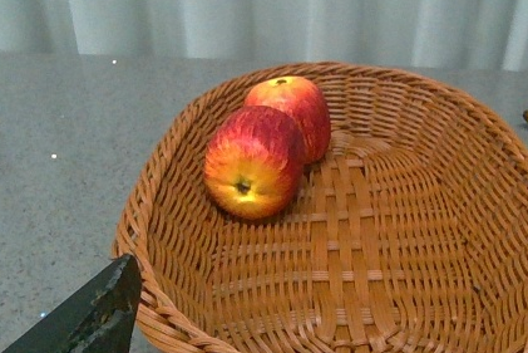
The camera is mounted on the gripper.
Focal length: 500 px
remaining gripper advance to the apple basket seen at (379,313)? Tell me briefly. 11.5 cm along the approach axis.
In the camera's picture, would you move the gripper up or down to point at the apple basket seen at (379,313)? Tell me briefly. Direction: down.
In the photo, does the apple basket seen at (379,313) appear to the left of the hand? No
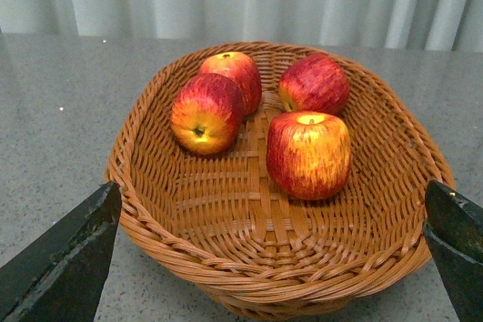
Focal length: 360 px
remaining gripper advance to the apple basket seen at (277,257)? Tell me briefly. 8.7 cm along the approach axis.
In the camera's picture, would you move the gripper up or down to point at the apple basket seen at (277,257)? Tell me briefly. Direction: down.
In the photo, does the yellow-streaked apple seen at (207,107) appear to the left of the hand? Yes
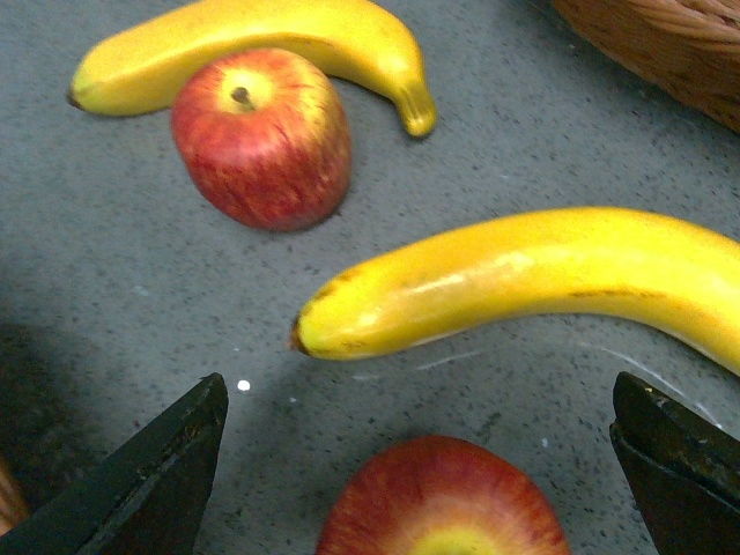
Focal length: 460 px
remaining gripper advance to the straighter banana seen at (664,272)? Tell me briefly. 6.3 cm along the approach axis.
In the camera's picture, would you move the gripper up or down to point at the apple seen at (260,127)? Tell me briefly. Direction: up.
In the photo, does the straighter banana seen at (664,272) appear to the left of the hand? No
